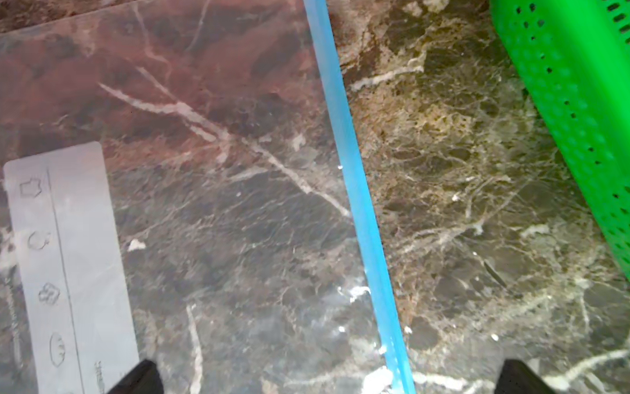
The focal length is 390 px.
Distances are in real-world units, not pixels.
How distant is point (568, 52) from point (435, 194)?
10.4cm

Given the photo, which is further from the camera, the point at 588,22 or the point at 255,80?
the point at 255,80

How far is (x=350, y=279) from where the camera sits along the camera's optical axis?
21.1 centimetres

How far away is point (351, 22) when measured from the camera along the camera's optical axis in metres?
0.21

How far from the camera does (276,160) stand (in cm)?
21.2

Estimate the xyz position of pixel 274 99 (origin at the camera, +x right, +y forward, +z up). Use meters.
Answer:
(-0.022, 0.212, 0.051)

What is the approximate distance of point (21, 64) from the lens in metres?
0.21

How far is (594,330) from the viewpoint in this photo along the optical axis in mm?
208

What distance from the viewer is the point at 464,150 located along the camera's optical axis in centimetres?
21.0

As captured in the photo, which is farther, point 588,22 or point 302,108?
point 302,108

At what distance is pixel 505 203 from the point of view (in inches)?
8.25

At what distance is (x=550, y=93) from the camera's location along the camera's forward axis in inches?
6.91

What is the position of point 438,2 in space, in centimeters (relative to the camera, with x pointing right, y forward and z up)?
(7.0, 21.1, 10.3)

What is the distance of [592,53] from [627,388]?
0.602 ft

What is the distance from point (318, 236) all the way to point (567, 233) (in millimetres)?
135

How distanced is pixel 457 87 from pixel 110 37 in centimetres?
19.5

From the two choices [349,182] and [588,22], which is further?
[349,182]

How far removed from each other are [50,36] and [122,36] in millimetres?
40

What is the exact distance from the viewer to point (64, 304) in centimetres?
21.4

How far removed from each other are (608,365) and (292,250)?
6.91 inches

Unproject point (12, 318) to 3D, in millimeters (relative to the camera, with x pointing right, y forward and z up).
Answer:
(-157, 214, -58)
